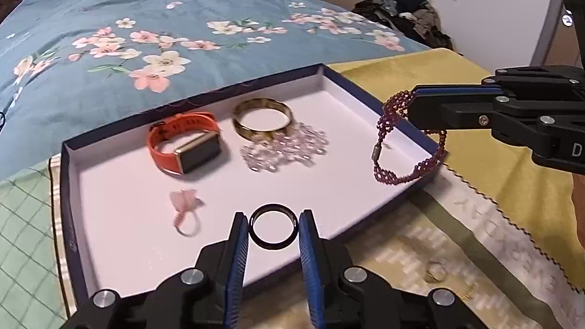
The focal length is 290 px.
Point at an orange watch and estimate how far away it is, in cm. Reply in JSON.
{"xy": [198, 151], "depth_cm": 23.4}
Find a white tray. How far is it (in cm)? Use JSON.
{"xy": [119, 209], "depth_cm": 20.5}
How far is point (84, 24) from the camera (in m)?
0.680
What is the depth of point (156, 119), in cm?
26.2
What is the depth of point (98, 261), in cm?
17.0
